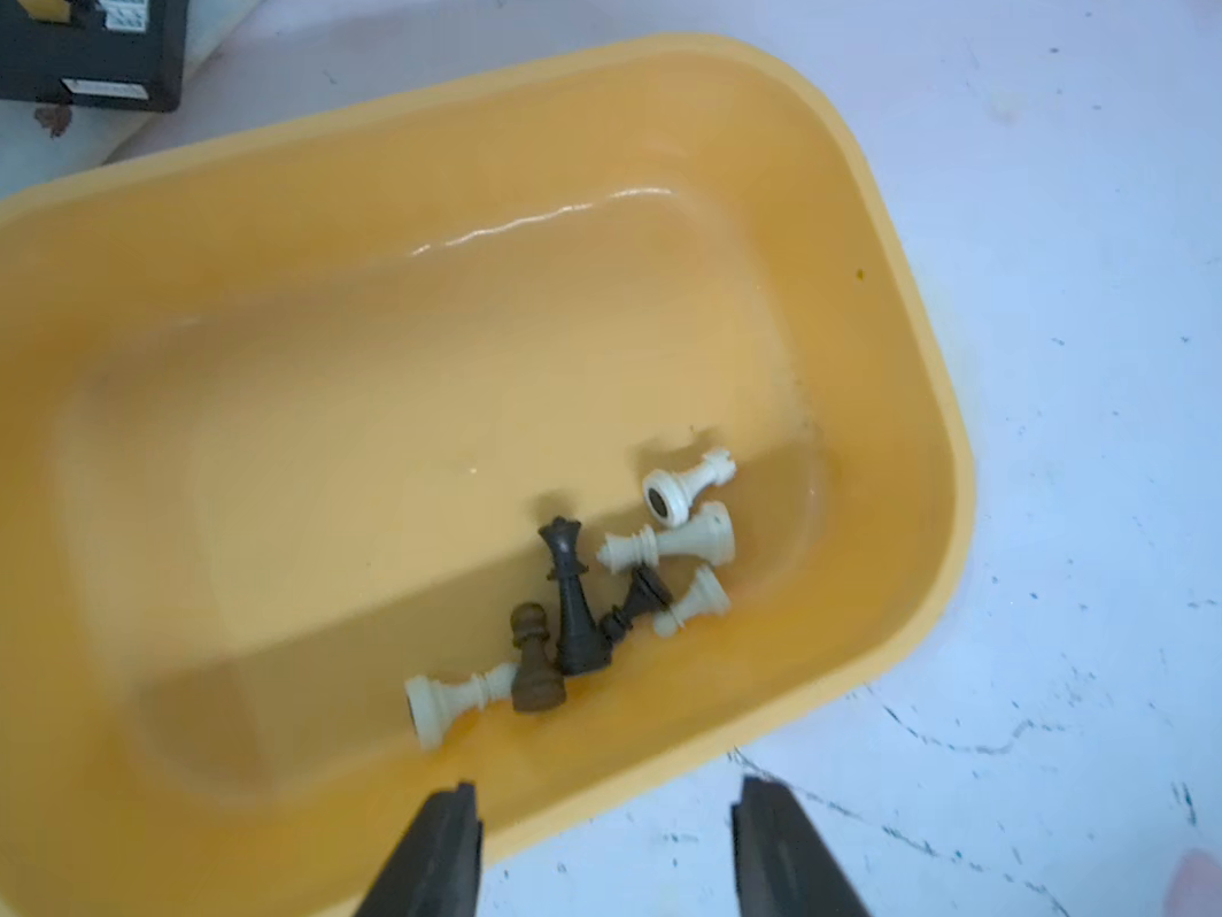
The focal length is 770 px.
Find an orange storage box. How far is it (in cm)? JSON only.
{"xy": [245, 387], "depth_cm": 23.0}
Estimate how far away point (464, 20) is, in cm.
26.6
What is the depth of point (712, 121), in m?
0.229
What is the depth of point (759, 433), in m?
0.257
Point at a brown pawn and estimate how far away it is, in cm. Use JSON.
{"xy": [535, 693], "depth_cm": 21.8}
